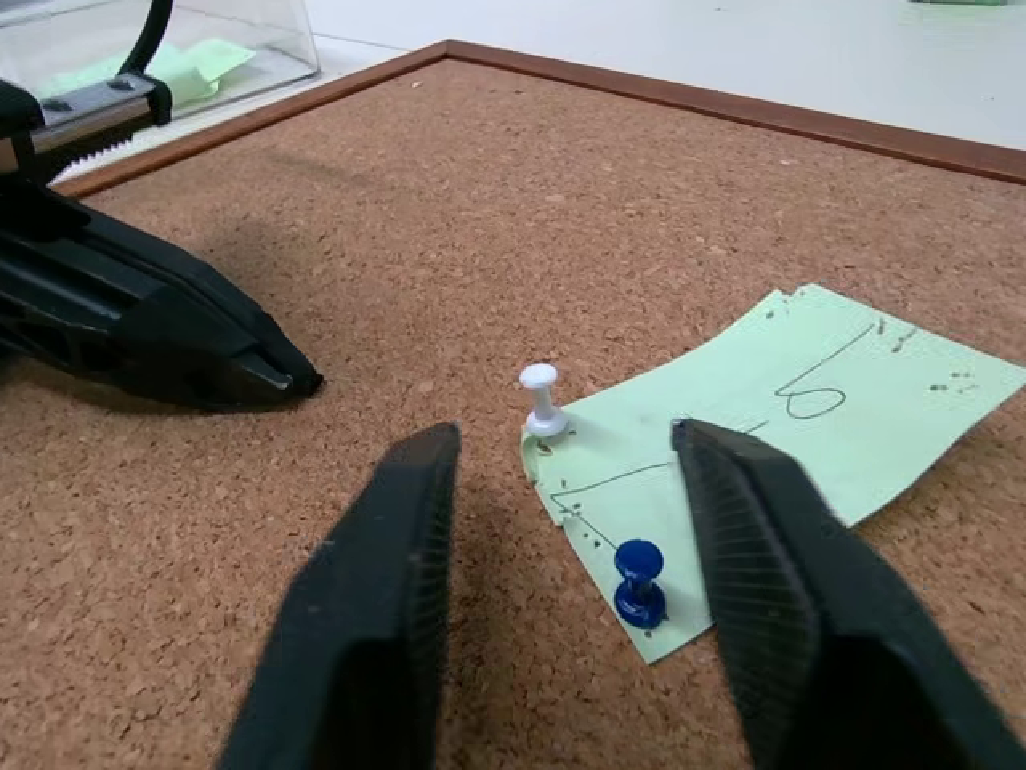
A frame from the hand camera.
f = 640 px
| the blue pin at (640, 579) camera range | 8.8 cm |
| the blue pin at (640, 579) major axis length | 1.4 cm |
